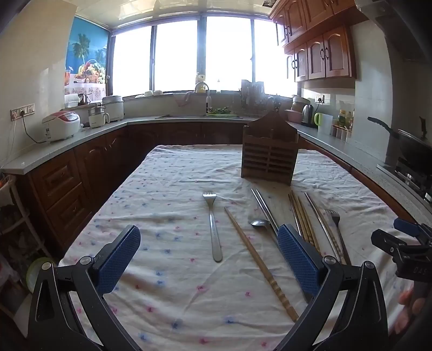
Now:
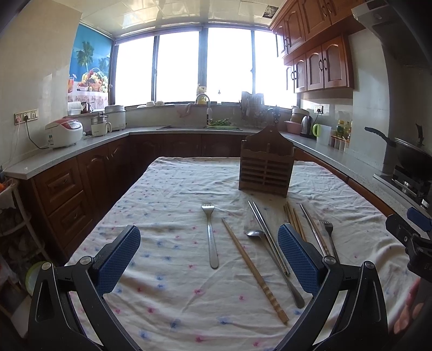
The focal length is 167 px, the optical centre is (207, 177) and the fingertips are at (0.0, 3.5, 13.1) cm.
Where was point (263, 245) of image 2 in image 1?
[269, 235]
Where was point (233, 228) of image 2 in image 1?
[236, 217]
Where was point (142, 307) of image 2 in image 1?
[140, 305]
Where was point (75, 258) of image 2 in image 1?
[71, 254]
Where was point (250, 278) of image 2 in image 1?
[256, 272]
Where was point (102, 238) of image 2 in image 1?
[98, 231]
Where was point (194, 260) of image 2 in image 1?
[196, 254]
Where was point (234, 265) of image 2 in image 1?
[239, 258]
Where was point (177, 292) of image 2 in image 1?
[178, 289]
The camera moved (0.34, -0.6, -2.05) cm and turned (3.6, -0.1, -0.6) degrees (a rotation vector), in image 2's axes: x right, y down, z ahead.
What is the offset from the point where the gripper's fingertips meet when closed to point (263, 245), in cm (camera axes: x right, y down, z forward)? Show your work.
In image 1: (269, 235)
Lens distortion: too large to triangulate
Depth by eye ≈ 26.3 cm
Right of the camera ≈ 9.6 cm
Down from the camera ≈ 11.9 cm
Offset = (right, down, depth) - fingertips = (9.6, 11.9, 26.3) - (0.0, 3.5, 13.1) = (9.6, 8.4, 13.2) cm
Between the fingers? no
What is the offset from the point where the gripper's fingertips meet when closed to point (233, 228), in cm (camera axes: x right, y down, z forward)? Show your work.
In image 1: (236, 217)
Lens distortion: small
With the camera's turn undone = (236, 217) rotated by (-3.6, 0.1, 0.6) degrees = (236, 229)
Parallax in x = 236 - 233 = 3 px, too small to triangulate
Depth by eye ≈ 31.1 cm
Right of the camera ≈ 4.9 cm
Down from the camera ≈ 9.8 cm
Offset = (right, down, depth) - fingertips = (4.9, 9.8, 31.1) - (0.0, 3.5, 13.1) = (4.9, 6.3, 18.0) cm
Between the fingers? no
